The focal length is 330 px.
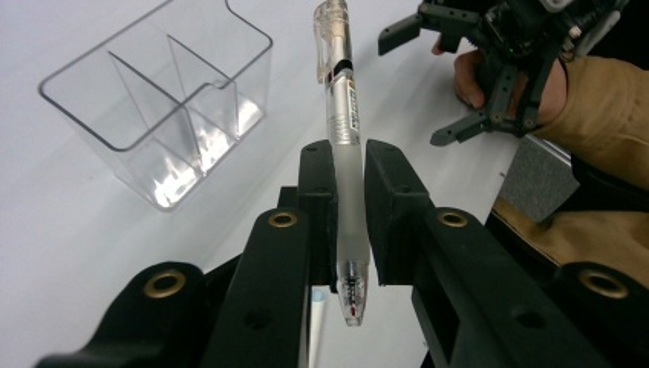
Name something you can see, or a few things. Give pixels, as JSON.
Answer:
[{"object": "pen", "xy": [343, 144]}]

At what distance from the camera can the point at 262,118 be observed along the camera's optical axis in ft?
1.01

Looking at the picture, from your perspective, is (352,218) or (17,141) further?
(17,141)

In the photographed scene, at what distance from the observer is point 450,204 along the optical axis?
31.0 centimetres

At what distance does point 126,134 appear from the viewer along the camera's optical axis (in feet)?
0.78

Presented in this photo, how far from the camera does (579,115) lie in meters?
0.30

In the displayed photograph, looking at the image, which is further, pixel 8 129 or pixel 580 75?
pixel 580 75

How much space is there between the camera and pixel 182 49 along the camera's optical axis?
22.9 cm

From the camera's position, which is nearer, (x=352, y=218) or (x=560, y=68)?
(x=352, y=218)

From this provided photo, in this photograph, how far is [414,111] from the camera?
345 millimetres

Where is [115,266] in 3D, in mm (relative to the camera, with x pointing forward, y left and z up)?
(238, 151, -59)

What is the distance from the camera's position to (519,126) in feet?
0.81

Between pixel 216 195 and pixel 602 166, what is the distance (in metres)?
0.39

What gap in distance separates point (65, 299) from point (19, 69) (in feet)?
0.67

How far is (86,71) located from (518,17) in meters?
0.29

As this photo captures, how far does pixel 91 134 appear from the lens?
169 mm

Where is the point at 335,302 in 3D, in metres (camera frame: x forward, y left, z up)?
(0.257, -0.009, -0.092)

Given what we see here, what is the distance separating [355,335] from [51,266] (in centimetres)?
22.3
